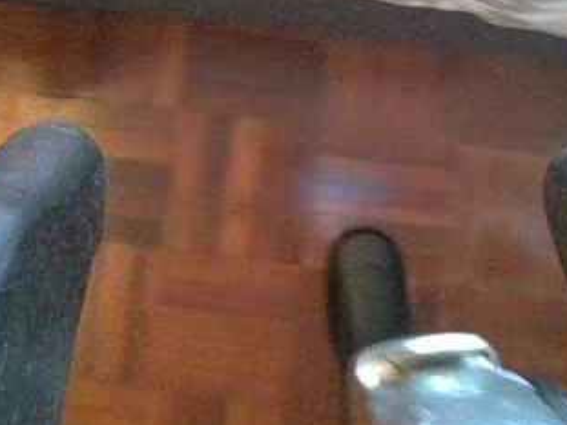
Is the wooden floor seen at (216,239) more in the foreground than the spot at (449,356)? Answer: No
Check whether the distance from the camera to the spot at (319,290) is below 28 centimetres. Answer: No
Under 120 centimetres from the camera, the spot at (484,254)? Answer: Yes
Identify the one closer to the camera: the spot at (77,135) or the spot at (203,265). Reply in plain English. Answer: Looking at the spot at (77,135) and the spot at (203,265), the camera sits closer to the spot at (77,135).
